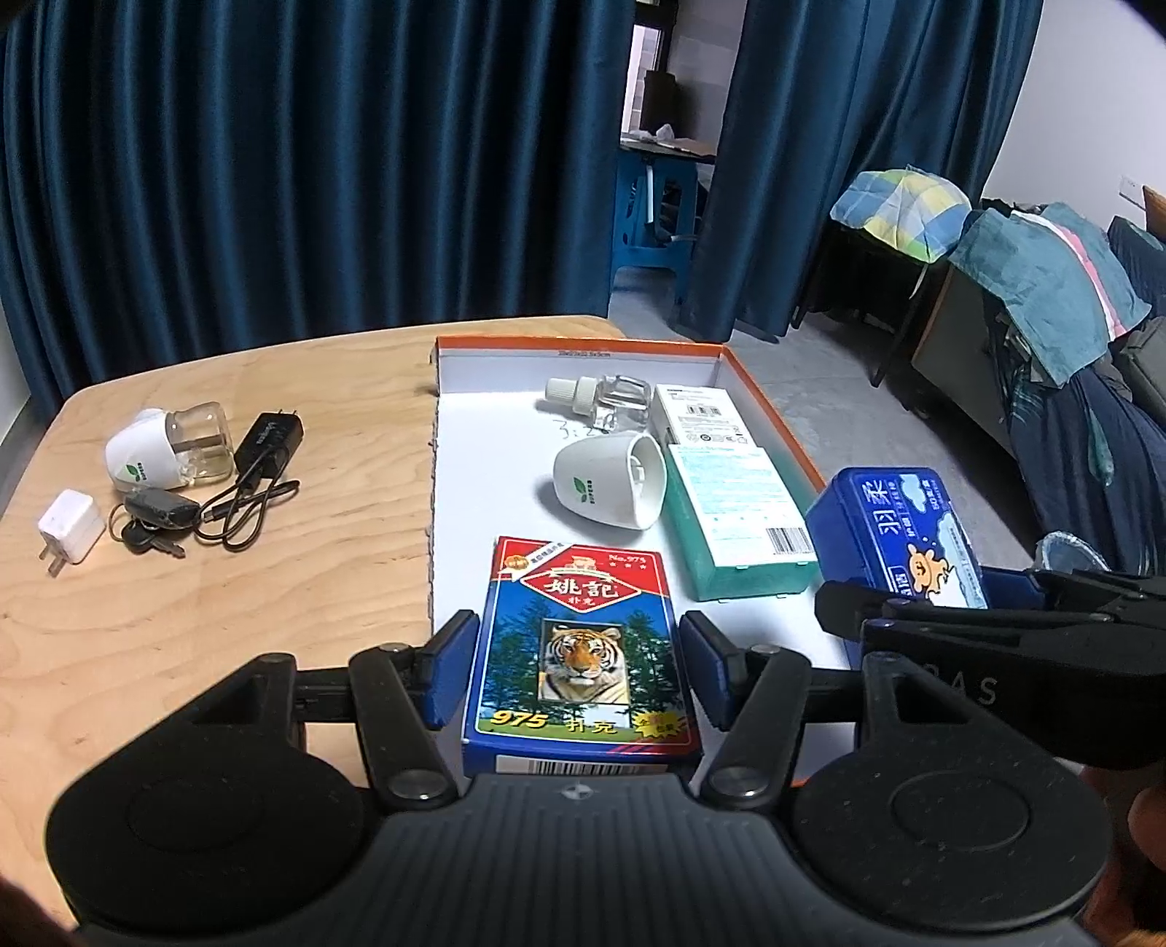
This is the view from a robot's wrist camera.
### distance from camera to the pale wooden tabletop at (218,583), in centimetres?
26.0 centimetres.

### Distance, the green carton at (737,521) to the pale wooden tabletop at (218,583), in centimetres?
30.1 centimetres.

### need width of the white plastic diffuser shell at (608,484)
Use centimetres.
6.7 centimetres.

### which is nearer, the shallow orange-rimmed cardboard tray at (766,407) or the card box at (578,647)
The card box.

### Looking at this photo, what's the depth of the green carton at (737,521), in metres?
0.298 metres.

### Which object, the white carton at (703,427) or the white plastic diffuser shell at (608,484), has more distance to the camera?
The white carton.

